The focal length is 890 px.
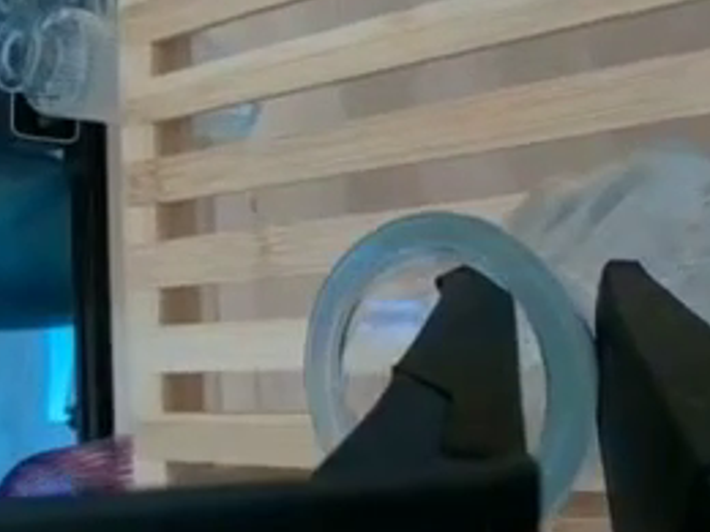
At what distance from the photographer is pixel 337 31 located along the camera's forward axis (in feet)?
0.848

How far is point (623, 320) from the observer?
8.6 cm

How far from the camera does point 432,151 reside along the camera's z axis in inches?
9.49

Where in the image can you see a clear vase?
(359,331)

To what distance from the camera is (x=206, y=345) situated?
29.3 cm

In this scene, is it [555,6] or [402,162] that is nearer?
[555,6]

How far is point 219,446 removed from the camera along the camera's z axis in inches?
11.42

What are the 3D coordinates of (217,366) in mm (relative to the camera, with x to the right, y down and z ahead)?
(-42, 31, 291)

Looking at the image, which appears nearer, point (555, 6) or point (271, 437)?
point (555, 6)

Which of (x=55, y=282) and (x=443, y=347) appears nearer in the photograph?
(x=443, y=347)

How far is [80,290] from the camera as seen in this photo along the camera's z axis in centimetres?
58.8

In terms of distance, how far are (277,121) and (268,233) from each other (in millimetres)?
34

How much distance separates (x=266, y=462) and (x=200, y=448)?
27 millimetres

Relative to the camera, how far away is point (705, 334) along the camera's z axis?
0.267ft

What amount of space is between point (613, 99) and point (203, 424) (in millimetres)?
165

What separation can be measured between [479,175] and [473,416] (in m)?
0.169

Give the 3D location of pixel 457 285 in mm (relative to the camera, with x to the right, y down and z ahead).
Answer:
(12, 2, 99)

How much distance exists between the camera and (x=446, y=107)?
0.238 m
